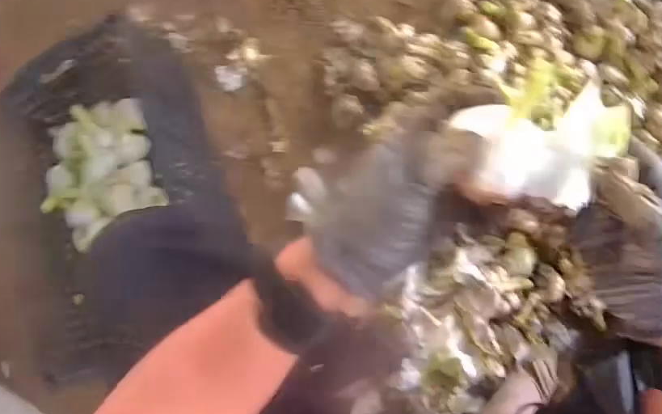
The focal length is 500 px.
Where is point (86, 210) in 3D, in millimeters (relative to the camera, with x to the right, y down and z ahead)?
(-349, 11, 649)

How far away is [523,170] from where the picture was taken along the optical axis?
24.5cm

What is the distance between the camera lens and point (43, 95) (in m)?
0.627

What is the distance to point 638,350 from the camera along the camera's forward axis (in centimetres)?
24.8

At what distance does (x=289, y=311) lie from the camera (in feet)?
0.958

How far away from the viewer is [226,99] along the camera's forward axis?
2.459 ft

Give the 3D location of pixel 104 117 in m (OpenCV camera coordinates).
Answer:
(-0.348, -0.130, 0.698)

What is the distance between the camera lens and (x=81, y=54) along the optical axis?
60.9 cm

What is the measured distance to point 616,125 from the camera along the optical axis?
235 millimetres

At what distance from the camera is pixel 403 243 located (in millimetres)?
267

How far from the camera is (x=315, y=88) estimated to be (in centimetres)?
73.1
